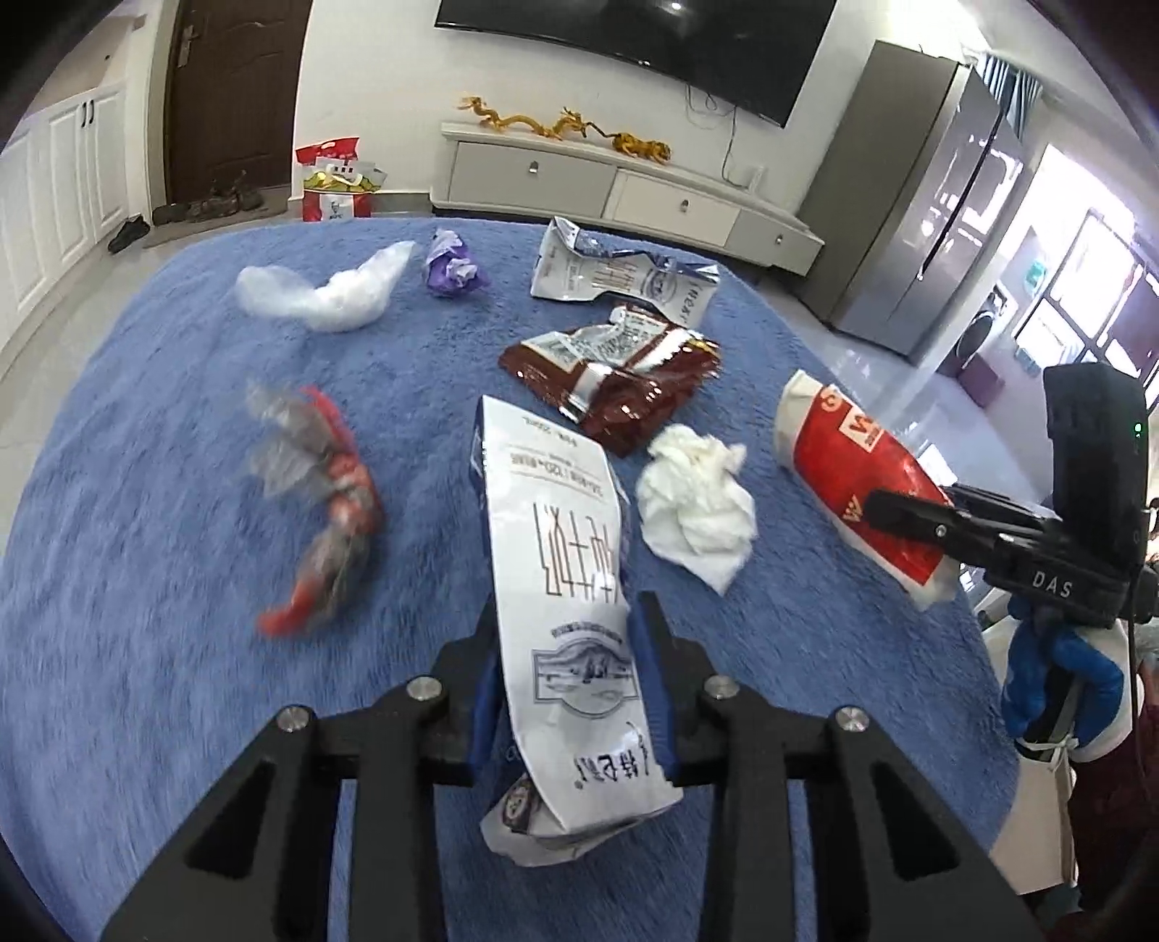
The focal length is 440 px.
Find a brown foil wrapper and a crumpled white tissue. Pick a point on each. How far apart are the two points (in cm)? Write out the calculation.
Brown foil wrapper: at (624, 377), depth ~ 21.2 cm
Crumpled white tissue: at (696, 508), depth ~ 17.7 cm
Offset across the image ~ 6.8 cm
Depth offset = 21.2 - 17.7 = 3.5 cm
Total distance = sqrt(offset across the image**2 + depth offset**2) = sqrt(6.8**2 + 3.5**2) = 7.6 cm
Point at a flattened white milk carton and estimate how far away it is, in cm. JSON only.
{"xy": [551, 566], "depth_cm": 11.2}
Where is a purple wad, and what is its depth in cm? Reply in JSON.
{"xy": [453, 272], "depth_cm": 24.3}
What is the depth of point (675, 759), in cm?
6.4
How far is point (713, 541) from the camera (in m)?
0.17
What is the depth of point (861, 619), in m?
0.19
